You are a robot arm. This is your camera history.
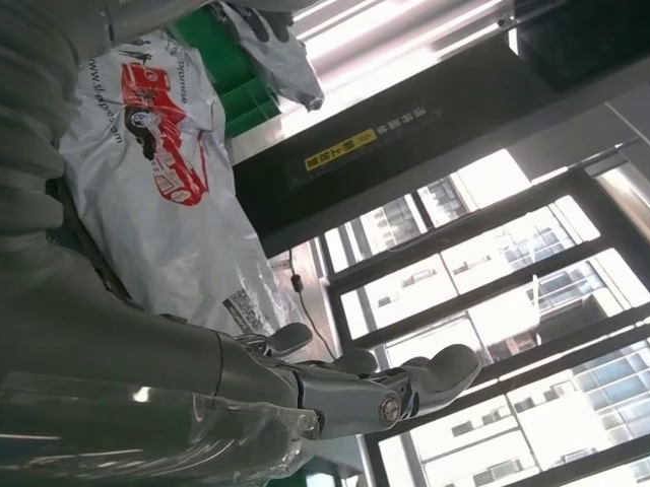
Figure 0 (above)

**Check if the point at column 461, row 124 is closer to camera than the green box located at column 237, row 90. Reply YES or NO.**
YES.

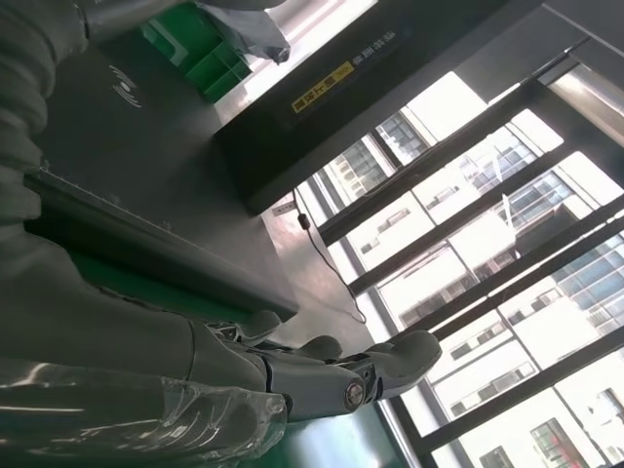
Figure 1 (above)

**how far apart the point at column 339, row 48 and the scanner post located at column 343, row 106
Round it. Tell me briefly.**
Around 9 centimeters, point to point.

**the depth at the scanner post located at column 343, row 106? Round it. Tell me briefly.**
Somewhere near 52 centimeters.

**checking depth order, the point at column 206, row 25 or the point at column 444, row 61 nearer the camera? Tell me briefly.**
The point at column 444, row 61, it seems.

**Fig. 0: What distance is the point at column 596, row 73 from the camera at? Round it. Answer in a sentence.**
It's roughly 42 centimeters from the lens.

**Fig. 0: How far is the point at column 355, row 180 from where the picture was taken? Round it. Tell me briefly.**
Somewhere near 50 centimeters.

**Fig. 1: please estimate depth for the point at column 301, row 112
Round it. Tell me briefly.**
55 centimeters, roughly.

